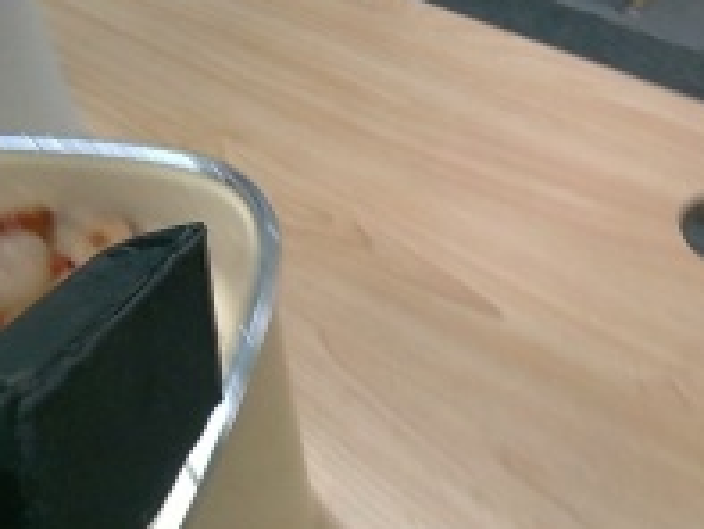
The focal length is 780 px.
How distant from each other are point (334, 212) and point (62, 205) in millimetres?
165

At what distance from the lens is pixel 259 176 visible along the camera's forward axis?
403 mm

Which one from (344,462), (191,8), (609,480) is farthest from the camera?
(191,8)

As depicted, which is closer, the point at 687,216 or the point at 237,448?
the point at 237,448

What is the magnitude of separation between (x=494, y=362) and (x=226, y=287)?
0.139 m

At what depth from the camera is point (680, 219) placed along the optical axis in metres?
0.349

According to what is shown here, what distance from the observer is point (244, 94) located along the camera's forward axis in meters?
0.453

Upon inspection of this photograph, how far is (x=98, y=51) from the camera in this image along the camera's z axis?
1.641 ft

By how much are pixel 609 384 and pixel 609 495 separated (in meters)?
0.046

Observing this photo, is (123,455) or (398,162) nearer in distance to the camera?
(123,455)

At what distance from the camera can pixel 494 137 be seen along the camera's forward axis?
40.3 centimetres

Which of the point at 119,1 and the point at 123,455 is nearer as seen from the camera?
the point at 123,455

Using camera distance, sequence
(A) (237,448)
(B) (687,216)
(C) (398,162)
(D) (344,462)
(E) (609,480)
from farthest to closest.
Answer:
(C) (398,162) > (B) (687,216) > (D) (344,462) > (E) (609,480) > (A) (237,448)

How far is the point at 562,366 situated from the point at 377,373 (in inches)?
2.92

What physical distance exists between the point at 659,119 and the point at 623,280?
0.120 metres

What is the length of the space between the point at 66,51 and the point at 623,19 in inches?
51.06

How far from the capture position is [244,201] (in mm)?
201

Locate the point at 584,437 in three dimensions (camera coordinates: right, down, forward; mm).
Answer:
(87, 65, 284)

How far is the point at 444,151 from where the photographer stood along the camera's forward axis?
0.401 m

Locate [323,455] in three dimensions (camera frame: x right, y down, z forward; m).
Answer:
(-0.009, 0.070, 0.297)

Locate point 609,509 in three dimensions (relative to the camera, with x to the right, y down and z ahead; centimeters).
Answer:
(9.0, 8.5, 26.6)

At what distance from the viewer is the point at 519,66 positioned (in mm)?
443

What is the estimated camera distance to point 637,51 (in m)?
1.435
